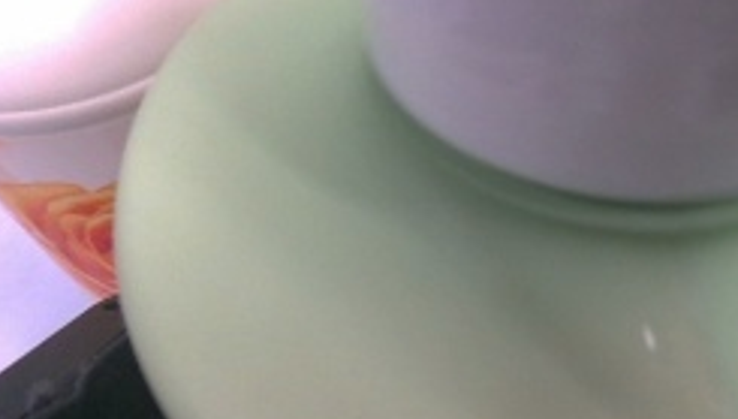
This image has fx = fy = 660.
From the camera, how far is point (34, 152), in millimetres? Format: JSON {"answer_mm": 93}
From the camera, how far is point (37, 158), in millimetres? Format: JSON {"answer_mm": 94}
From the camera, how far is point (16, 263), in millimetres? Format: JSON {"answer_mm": 295}
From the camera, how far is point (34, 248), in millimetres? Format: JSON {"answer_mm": 300}
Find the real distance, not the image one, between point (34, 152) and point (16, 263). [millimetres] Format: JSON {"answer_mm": 229}
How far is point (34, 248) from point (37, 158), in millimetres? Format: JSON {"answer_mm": 229}
